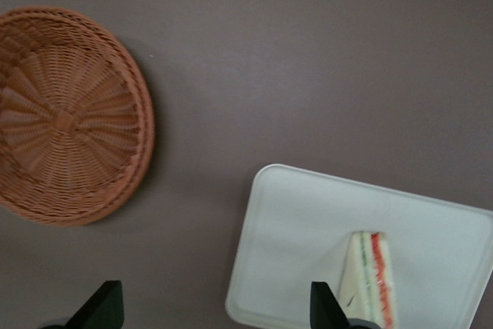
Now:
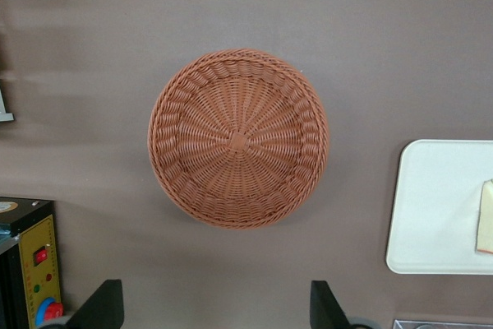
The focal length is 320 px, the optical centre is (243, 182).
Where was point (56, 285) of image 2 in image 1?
out of view
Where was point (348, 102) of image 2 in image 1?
[201, 102]
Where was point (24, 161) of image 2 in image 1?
out of view
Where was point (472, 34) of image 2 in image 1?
[349, 51]
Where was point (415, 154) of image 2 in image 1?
[273, 181]
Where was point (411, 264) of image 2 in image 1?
[258, 314]
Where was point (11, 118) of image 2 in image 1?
out of view
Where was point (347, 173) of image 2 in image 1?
[191, 187]
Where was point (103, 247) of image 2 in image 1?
out of view
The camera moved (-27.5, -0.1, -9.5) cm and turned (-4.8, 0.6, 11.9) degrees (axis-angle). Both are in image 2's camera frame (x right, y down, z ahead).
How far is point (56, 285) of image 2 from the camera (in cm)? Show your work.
Match in image 1: out of view, so can't triangulate
Estimated depth ≈ 62.4 cm
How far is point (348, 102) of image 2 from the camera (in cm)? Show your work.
Match in image 1: (201, 102)
Lens distortion: small
With the camera's turn undone = (201, 102) rotated by (4.8, -0.6, -11.9) degrees = (178, 84)
Disparity in x = 178 - 348 = -170 px
Pixels from centre = 178 - 243 = -65 px
Depth = (focal length * move right - pixels from centre * move ahead) / disparity = (320 * (-27.5) - (-65) * (-9.5)) / (-170) = (-8800 - 617.5) / (-170) = -9417.5 / (-170) = 55.4 cm
